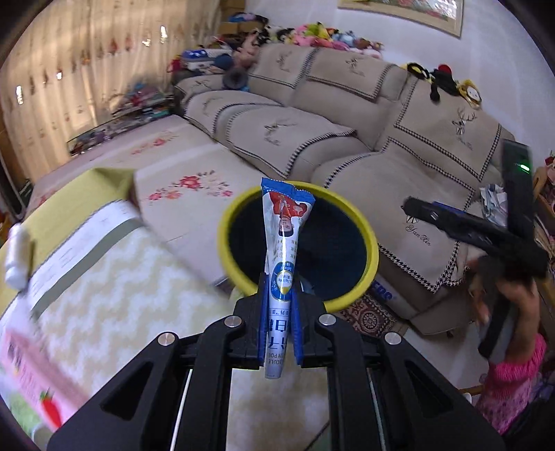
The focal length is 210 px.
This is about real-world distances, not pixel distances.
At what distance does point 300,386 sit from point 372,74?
147.8 cm

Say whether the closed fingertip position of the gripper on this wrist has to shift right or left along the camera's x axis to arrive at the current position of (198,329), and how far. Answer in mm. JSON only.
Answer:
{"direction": "left", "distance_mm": 65}

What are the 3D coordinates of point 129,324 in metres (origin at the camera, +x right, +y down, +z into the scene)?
(-0.133, 0.087, 0.148)

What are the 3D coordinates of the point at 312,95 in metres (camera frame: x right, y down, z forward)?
(0.266, -0.957, 1.306)

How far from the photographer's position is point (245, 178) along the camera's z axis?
1.18 meters

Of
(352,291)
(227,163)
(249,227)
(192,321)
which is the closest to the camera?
(192,321)

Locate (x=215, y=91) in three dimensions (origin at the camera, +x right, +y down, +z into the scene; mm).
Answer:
(-510, -1168, 1495)

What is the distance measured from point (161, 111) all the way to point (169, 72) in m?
0.55

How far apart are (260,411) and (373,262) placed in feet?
0.77

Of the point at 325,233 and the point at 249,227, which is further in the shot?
the point at 325,233

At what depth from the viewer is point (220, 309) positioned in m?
0.17

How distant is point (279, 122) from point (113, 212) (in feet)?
3.38

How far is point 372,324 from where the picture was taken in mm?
861

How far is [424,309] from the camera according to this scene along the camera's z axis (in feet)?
2.36

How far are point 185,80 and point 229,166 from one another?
1.19 m

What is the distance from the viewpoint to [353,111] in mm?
1126

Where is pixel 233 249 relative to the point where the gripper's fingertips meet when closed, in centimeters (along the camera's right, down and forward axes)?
(-5.8, -0.6, 16.5)

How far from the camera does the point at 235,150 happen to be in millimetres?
1290

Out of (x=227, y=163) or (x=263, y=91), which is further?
(x=263, y=91)

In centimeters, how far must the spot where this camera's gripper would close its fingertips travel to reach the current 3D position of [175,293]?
10.7

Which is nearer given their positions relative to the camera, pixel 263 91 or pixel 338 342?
pixel 338 342

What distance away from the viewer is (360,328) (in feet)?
2.78

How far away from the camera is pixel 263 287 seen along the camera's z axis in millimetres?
99

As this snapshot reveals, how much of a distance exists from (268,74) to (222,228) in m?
1.81

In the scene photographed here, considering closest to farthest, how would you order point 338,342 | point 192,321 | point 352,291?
point 338,342, point 192,321, point 352,291

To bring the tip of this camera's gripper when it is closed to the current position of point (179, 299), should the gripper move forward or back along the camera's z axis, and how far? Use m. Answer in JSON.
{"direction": "forward", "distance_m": 0.044}

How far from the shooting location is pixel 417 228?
65.0cm
